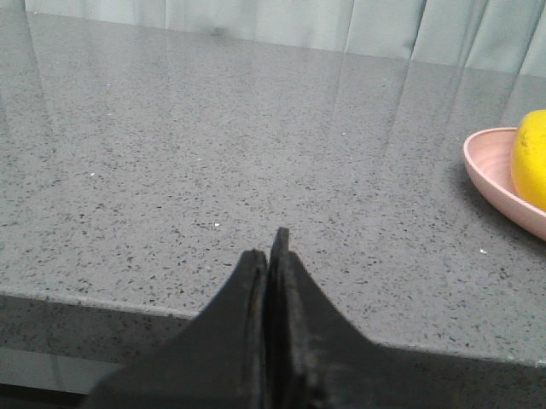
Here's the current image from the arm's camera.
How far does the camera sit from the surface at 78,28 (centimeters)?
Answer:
The z-distance from the camera to the surface at 78,28 is 69.5 centimeters.
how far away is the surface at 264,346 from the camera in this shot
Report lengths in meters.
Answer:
The distance from the camera to the surface at 264,346 is 0.105 meters.
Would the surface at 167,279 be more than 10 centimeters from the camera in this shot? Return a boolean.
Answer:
true
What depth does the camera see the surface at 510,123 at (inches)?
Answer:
Relative to the camera, the surface at 510,123 sits at a depth of 18.8 inches.
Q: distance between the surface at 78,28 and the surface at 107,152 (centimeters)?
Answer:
The direct distance between the surface at 78,28 and the surface at 107,152 works out to 48.7 centimeters.
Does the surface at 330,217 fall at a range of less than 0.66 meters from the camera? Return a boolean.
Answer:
true
